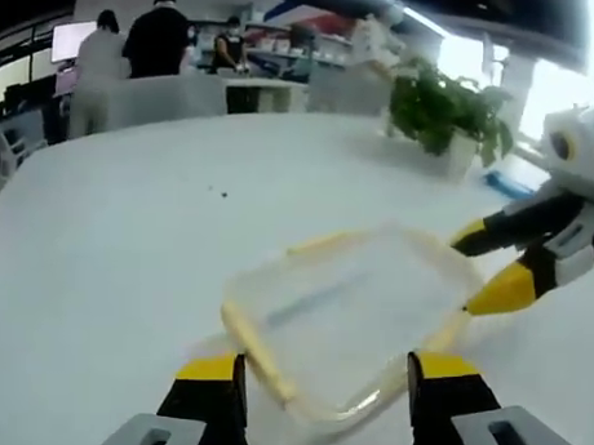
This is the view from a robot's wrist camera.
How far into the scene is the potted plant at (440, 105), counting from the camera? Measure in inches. 20.5 inches
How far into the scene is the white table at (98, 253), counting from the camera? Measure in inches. 10.2 inches
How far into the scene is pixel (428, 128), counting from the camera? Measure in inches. 22.8 inches
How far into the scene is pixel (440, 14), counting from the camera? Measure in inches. 128.5 inches
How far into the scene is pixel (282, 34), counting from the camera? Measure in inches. 133.1 inches
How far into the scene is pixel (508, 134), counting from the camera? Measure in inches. 21.7 inches
